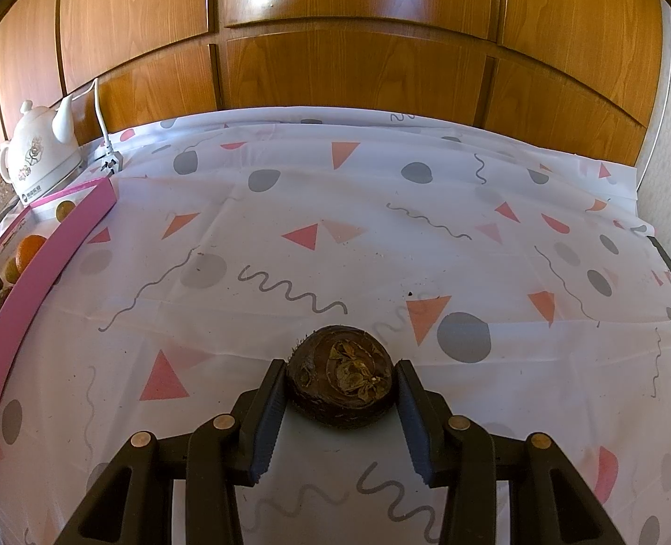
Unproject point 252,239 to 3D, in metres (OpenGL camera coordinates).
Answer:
(-0.056, 0.022, -0.189)

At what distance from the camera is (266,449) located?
0.07 meters

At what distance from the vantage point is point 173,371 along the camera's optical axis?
0.12 meters

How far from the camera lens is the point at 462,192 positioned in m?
0.24

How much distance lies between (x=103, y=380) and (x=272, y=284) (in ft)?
0.37

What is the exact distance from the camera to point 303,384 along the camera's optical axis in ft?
0.33

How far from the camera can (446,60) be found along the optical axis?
29.4 centimetres

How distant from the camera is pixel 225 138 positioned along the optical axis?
319 mm

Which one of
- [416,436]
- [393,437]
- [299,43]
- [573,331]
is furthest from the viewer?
[299,43]

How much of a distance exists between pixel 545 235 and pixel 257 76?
0.41m

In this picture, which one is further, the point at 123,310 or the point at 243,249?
the point at 243,249

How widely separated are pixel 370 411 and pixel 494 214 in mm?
205

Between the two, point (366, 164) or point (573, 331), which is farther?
point (366, 164)

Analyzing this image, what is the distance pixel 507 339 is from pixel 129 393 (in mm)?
197

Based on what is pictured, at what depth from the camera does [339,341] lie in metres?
0.11

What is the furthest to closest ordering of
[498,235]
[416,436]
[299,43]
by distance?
[299,43]
[498,235]
[416,436]

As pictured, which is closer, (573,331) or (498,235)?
(573,331)

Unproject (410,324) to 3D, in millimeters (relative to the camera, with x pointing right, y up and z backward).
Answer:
(38, -26, -141)

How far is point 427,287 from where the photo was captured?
0.527 feet

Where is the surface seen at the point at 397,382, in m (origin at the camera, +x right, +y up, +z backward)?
(0.024, -0.042, -0.104)

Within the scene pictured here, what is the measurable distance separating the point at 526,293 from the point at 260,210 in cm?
19.8

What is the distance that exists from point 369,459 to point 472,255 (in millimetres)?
147

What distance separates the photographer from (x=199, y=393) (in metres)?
0.11
